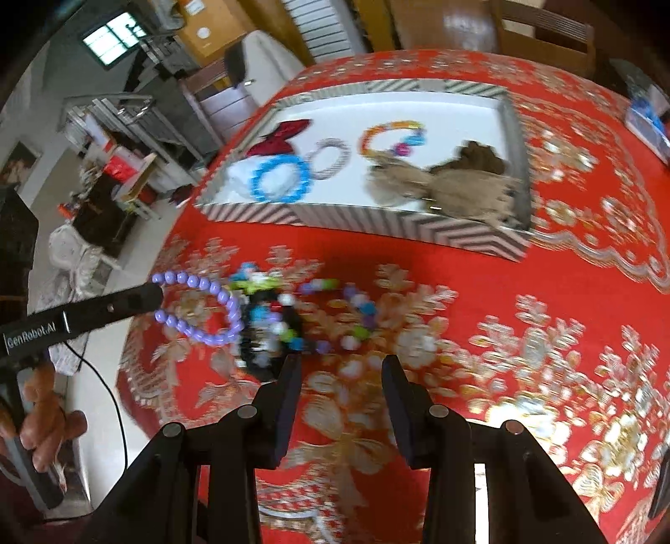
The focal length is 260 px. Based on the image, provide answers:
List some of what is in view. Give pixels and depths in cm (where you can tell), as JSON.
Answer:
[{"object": "striped tray", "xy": [360, 218], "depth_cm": 17.5}, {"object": "purple bracelet", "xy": [197, 307]}, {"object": "blue bracelet", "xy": [280, 180]}]

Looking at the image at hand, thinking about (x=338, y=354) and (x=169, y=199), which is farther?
(x=169, y=199)

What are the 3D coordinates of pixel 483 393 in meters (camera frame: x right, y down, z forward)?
(0.087, 0.058, 0.129)

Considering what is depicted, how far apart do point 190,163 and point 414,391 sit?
2459 millimetres

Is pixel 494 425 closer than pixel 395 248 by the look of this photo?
Yes

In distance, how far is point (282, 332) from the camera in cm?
17.2

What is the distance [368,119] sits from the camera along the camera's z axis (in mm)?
257

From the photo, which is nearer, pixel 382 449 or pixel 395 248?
pixel 382 449

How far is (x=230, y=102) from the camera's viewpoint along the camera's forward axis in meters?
0.703

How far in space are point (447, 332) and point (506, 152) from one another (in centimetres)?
18.8

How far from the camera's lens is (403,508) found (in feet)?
0.384

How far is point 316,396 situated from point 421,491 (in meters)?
0.095

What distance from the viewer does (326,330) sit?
0.180 metres

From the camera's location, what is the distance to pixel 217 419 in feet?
0.600

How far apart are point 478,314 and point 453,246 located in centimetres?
5.0

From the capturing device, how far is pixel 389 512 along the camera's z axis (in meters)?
0.119

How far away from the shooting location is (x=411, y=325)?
0.161m

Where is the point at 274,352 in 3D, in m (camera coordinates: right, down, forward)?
(-0.044, 0.039, 0.173)
